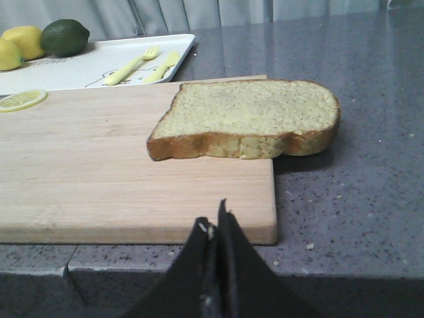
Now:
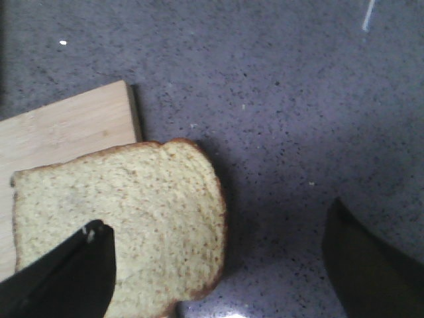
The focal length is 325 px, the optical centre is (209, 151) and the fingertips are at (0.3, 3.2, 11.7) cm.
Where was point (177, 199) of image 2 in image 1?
[300, 99]
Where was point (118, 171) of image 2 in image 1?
[258, 86]
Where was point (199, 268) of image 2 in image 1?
[312, 124]
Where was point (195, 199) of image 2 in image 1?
[314, 101]
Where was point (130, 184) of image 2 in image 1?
[265, 91]
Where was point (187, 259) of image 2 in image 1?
[302, 119]
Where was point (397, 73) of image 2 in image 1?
out of view
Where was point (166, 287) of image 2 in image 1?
[283, 126]
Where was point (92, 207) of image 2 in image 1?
[234, 96]
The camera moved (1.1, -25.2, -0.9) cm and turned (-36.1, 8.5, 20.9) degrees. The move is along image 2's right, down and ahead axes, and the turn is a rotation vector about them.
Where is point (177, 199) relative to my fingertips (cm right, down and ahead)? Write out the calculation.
In image 1: (300, 99)
Lens distortion: small
With the camera's turn undone = (300, 99) rotated by (36.1, -8.5, -20.9) degrees = (195, -202)
Parallax in y = -202 - 199 = -401 px
Pixels from centre = -202 - 151 = -353 px
Depth = (focal length × move down - pixels from centre × move ahead) / parallax = (325 × (-25.2) - (-353) × (-0.9)) / (-401) = (-8190 - 317.7) / (-401) = -8507.7 / (-401) = 21.2 cm
Right of the camera = (x - centre x) × depth / focal length = (177 - 209) × 21.2 / 325 = -2.1 cm
Down from the camera = (y - centre y) × depth / focal length = (199 - 151) × 21.2 / 325 = 3.1 cm
From the fingertips = (right, down, depth) - fingertips = (-2.1, 3.1, 21.2) - (0.3, 3.2, 11.7) = (-2.4, -0.1, 9.5) cm
Would the fingertips close on that exact spot? no
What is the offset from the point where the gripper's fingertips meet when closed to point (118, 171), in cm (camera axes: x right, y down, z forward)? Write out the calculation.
In image 1: (258, 86)
Lens distortion: small
With the camera's turn undone = (258, 86) rotated by (36.1, -8.5, -20.9) degrees = (132, -207)
Parallax in y = -207 - 171 = -378 px
Pixels from centre = -207 - 151 = -358 px
Depth = (focal length × move down - pixels from centre × move ahead) / parallax = (325 × (-25.2) - (-358) × (-0.9)) / (-378) = (-8190 - 322.2) / (-378) = -8512.2 / (-378) = 22.5 cm
Right of the camera = (x - centre x) × depth / focal length = (118 - 209) × 22.5 / 325 = -6.3 cm
Down from the camera = (y - centre y) × depth / focal length = (171 - 151) × 22.5 / 325 = 1.4 cm
From the fingertips = (right, down, depth) - fingertips = (-6.3, 1.4, 22.5) - (0.3, 3.2, 11.7) = (-6.6, -1.8, 10.8) cm
Would the fingertips close on that exact spot? no
